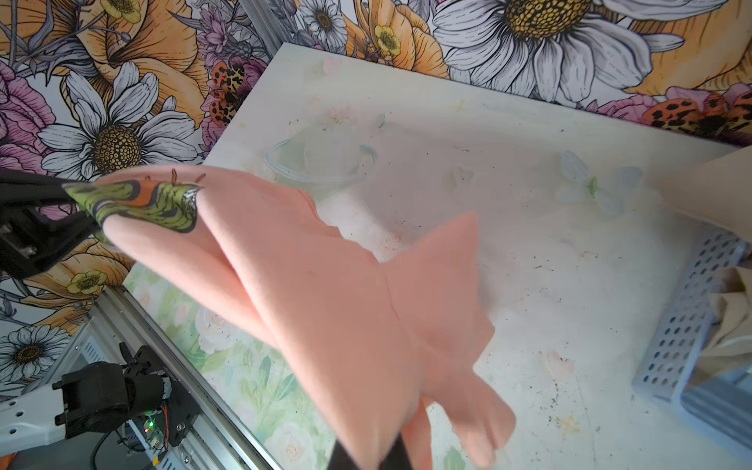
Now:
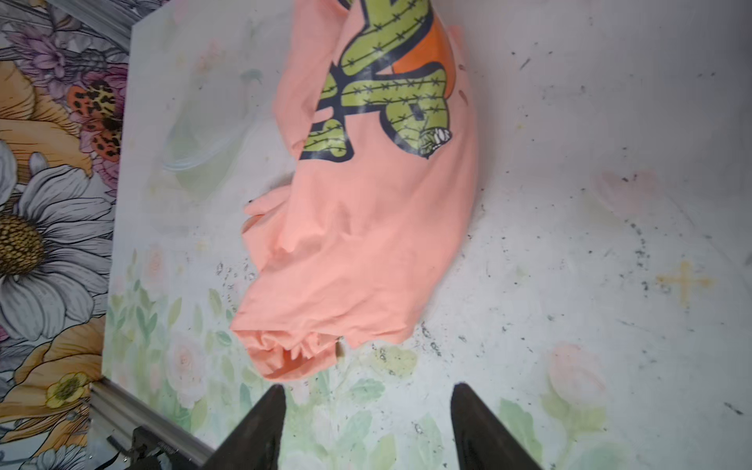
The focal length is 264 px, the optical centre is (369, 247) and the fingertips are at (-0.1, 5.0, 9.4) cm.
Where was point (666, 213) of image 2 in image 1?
[573, 386]
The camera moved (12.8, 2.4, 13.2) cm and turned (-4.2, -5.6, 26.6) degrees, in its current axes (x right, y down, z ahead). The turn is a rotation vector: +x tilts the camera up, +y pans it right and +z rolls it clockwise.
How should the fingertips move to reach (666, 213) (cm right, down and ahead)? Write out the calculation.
Same point in image 1: (573, 386)
Lens distortion: small, but non-square pixels can throw off triangulation
Estimated depth ~ 17.9 cm
Right of the camera = (x - centre x) * depth / focal length = (666 - 369) * 17.9 / 264 = 20.1 cm
Down from the camera = (y - centre y) * depth / focal length = (213 - 247) * 17.9 / 264 = -2.3 cm
Offset = (right, down, depth) - fingertips = (20.1, -2.3, 17.9) - (-0.1, 5.0, 9.4) = (20.2, -7.3, 8.5) cm
If I closed now, would that point be between the fingertips? no
